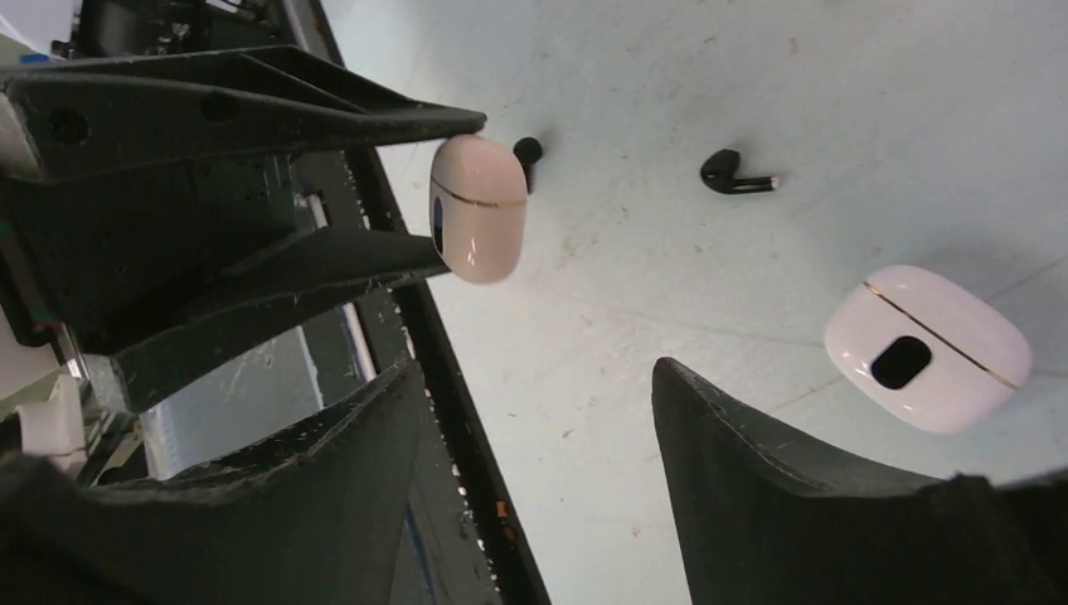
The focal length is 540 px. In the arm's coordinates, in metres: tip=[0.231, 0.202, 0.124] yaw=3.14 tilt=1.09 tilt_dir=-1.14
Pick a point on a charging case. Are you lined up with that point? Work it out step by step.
Charging case: pixel (925, 347)
Spot straight below the gripper: (706, 353)
Error right in the picture ≈ 0.082 m
Error up in the picture ≈ 0.004 m
Picture right, in the arm's axes = (cos(yaw), sin(yaw)) = (cos(3.14), sin(3.14)) = (-1.000, 0.002)
Picture up, in the arm's axes = (-sin(yaw), cos(yaw)) = (-0.002, -1.000)
Move = error right × picture right + error up × picture up = 0.082 × (-1.000, 0.002) + 0.004 × (-0.002, -1.000) = (-0.082, -0.004) m
Target = tip + move = (0.231, 0.202) + (-0.082, -0.004) = (0.149, 0.198) m
Length of the move = √((-0.082)² + (-0.004)²) = 0.082 m
Lined up (within 0.02 m)? 0.082 ≥ 0.02, so no
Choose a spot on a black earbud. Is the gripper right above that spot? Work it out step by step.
Black earbud: pixel (721, 164)
Spot straight below the gripper: (706, 353)
Error right in the picture ≈ 0.014 m
Error up in the picture ≈ 0.079 m
Picture right, in the arm's axes = (cos(yaw), sin(yaw)) = (cos(3.14), sin(3.14)) = (-1.000, 0.002)
Picture up, in the arm's axes = (-sin(yaw), cos(yaw)) = (-0.002, -1.000)
Move = error right × picture right + error up × picture up = 0.014 × (-1.000, 0.002) + 0.079 × (-0.002, -1.000) = (-0.014, -0.079) m
Target = tip + move = (0.231, 0.202) + (-0.014, -0.079) = (0.217, 0.123) m
Length of the move = √((-0.014)² + (-0.079)²) = 0.080 m
Lined up (within 0.02 m)? 0.080 ≥ 0.02, so no
